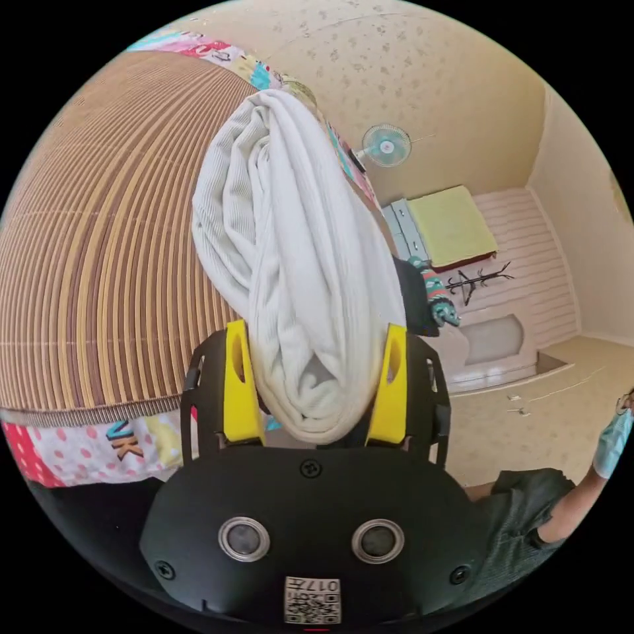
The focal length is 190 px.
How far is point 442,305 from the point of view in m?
0.875

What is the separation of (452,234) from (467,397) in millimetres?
2034

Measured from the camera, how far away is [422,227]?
215.8 centimetres

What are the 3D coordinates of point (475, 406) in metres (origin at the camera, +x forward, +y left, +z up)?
(1.230, -1.409, -0.754)

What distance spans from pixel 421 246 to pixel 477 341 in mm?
1614

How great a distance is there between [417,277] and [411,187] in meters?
2.043

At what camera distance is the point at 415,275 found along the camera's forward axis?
34.80 inches

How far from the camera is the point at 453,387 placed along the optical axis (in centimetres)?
231.3

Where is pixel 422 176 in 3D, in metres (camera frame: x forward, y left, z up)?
(1.725, -1.317, 1.880)

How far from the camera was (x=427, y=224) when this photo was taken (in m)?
2.118

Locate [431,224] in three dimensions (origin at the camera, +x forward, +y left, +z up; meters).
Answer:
(2.090, -1.536, 1.366)

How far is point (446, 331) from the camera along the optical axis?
239.7cm

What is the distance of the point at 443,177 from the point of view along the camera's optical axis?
1.683 meters

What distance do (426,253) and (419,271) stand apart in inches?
60.96

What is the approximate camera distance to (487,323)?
206.5 cm

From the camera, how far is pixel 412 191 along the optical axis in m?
2.017

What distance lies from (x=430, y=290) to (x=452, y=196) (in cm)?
225.7

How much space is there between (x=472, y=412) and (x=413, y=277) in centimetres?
134.7
